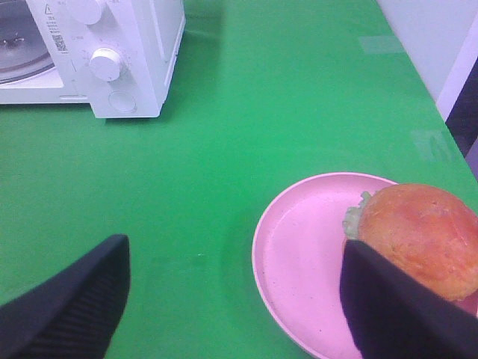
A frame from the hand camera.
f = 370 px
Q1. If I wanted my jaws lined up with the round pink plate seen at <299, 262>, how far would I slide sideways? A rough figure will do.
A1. 6 cm right, approximately.

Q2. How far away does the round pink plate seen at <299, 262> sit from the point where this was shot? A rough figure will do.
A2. About 33 cm.

